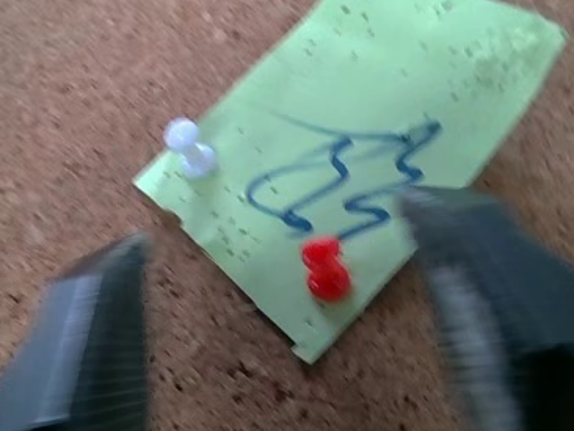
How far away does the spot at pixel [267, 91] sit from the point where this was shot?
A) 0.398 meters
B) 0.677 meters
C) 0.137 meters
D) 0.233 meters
C)
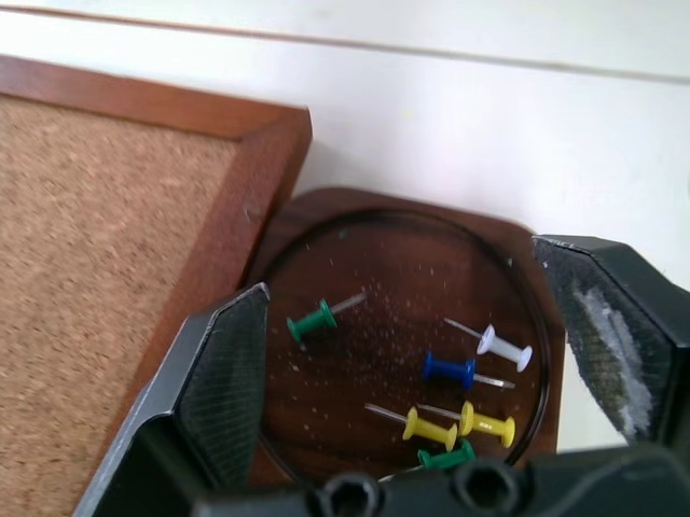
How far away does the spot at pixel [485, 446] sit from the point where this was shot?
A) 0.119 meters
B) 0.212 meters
A)
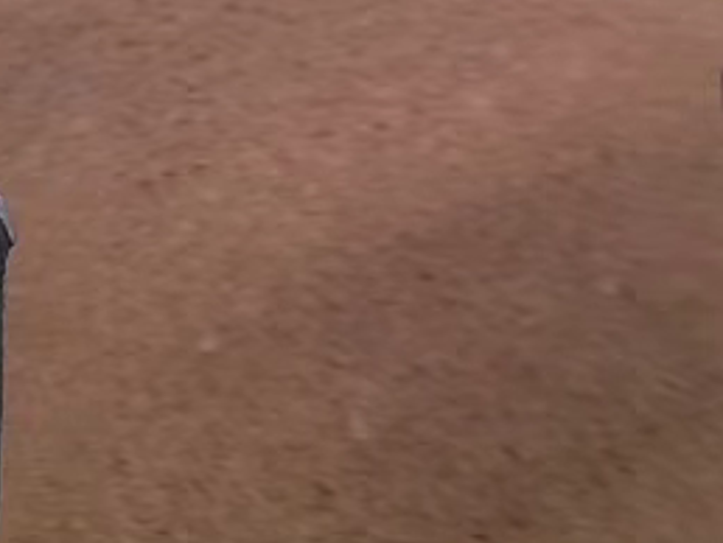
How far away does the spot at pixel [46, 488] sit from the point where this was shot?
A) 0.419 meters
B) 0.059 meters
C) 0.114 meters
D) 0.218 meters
D)
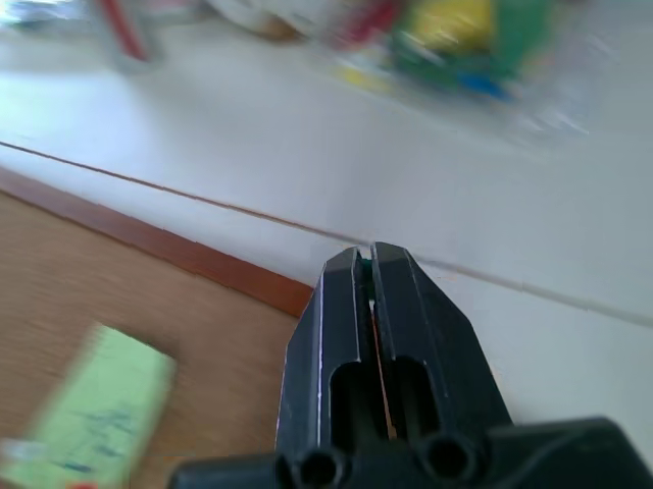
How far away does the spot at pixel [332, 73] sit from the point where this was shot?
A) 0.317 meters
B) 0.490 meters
A)
